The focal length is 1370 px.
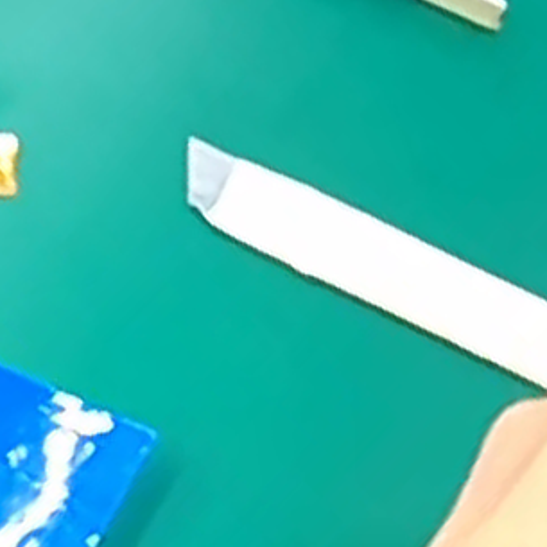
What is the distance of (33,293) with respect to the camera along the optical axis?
0.297 metres

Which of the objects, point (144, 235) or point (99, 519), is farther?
point (144, 235)

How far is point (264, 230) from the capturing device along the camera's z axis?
304 millimetres

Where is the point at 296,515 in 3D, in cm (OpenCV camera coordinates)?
(0.5, 4.9, 28.1)

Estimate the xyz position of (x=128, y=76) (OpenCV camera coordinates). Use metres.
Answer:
(-0.035, -0.047, 0.324)

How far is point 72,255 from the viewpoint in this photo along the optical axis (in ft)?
0.989

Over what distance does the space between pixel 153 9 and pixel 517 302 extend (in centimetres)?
11.4

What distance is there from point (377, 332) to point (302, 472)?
3.5 cm

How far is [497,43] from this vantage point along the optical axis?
1.118 ft

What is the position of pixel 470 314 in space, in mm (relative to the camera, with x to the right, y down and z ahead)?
(43, 9, 299)

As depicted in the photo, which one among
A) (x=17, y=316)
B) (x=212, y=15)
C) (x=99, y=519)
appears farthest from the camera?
(x=212, y=15)

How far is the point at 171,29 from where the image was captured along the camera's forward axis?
1.089ft

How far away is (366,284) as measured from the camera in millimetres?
301

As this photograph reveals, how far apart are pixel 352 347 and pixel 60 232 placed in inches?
2.73

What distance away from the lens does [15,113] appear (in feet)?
1.040

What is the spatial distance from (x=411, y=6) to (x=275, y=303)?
91 mm

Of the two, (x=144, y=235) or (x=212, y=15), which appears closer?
(x=144, y=235)

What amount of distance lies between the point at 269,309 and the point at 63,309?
44mm

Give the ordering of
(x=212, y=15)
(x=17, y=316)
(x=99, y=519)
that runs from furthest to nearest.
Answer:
(x=212, y=15) → (x=17, y=316) → (x=99, y=519)

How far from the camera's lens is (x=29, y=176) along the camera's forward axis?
1.015 feet

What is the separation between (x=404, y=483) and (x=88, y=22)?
0.135 metres

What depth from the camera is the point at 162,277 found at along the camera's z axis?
30.0 cm
